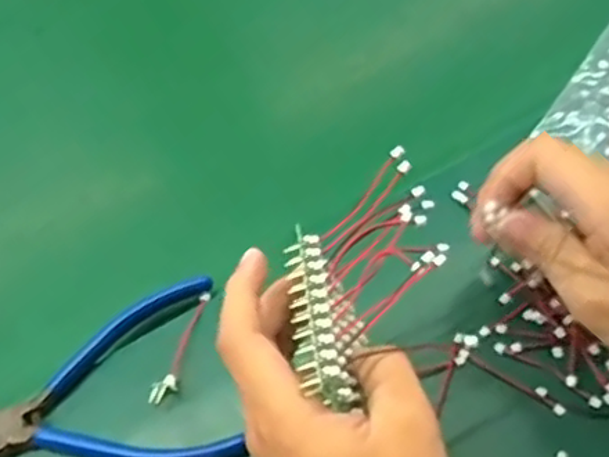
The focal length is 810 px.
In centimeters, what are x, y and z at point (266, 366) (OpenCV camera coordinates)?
(-1.4, 5.3, 31.1)

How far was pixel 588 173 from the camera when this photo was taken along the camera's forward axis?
0.324 m

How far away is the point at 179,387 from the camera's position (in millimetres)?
417

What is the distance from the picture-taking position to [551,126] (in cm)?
44.9

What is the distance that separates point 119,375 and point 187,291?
0.057 m

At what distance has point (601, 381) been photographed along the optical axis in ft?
1.272

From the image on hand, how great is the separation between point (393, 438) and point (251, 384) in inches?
2.30

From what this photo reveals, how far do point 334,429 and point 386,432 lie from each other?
0.066 feet

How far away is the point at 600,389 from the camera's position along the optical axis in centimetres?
38.6

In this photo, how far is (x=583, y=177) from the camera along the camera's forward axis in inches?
12.79

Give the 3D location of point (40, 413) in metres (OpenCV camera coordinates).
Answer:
(-0.133, 0.094, 0.418)

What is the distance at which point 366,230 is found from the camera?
34.2 cm

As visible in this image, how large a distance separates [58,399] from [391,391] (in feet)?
0.649

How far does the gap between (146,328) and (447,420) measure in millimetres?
170

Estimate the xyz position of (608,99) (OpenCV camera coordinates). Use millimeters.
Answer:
(178, -76, 464)

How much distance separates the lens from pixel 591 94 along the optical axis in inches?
18.40

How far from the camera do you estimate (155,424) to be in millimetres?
408

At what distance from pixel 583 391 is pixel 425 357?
79mm
